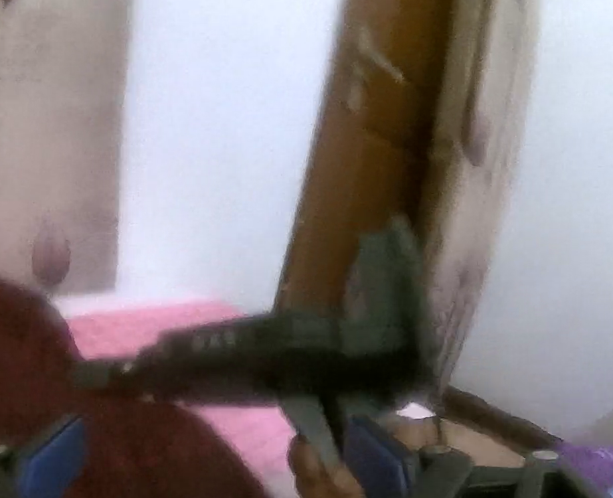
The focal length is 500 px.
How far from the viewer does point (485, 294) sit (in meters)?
1.450

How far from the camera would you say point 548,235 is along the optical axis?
1363mm

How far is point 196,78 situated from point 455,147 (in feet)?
2.523

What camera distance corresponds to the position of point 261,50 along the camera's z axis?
0.720 meters

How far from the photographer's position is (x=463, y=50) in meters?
1.162

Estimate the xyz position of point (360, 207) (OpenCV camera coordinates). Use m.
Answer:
(0.124, -0.094, 1.117)

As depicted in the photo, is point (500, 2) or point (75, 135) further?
point (500, 2)

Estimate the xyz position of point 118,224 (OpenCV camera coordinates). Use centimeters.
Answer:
(-23.6, -3.4, 59.8)

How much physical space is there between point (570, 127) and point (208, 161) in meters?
1.154

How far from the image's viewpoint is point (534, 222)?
1377 millimetres

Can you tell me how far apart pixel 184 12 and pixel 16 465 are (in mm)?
622

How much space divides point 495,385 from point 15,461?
1.605m

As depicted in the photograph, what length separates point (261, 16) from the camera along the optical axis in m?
0.696

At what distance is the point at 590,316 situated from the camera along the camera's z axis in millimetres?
1337

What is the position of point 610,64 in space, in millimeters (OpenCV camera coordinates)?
(967, -588, 1262)

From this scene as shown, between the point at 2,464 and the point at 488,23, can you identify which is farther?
the point at 488,23

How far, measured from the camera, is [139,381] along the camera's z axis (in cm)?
22.2

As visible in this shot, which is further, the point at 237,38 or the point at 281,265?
the point at 281,265

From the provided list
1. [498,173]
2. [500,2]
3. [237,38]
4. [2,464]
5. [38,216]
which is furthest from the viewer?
[498,173]

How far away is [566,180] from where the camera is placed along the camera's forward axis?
4.368ft

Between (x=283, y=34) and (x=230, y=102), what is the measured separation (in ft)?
0.518

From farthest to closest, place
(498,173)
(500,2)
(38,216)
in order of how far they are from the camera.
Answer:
(498,173) → (500,2) → (38,216)

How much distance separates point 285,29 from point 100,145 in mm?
378
